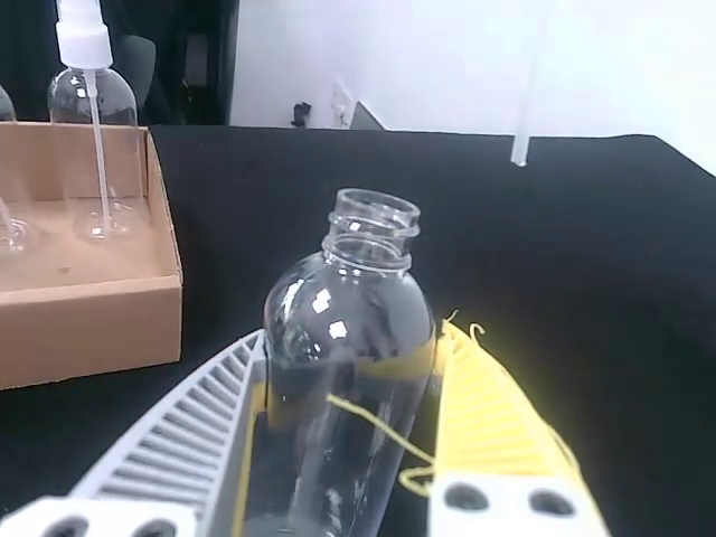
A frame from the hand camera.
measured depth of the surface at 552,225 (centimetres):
45.4
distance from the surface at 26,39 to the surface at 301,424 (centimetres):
57.2
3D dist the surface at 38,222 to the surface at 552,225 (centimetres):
39.6
